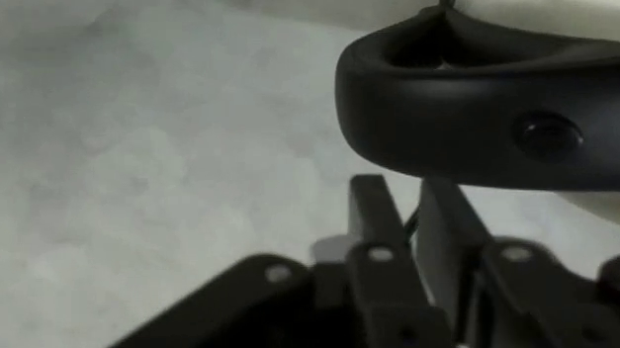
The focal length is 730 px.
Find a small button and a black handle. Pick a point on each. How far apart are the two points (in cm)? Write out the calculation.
Small button: pixel (548, 135), depth: about 20.4 cm
Black handle: pixel (466, 117), depth: about 21.0 cm
Gap in the image plane: about 2.2 cm
Depth gap = 21.0 - 20.4 = 0.6 cm
Straight-line distance = sqrt(gap in the image plane^2 + depth gap^2) = sqrt(2.2^2 + 0.6^2) = 2.3 cm
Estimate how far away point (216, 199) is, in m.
0.47
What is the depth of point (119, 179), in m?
0.47
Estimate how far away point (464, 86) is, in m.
0.21
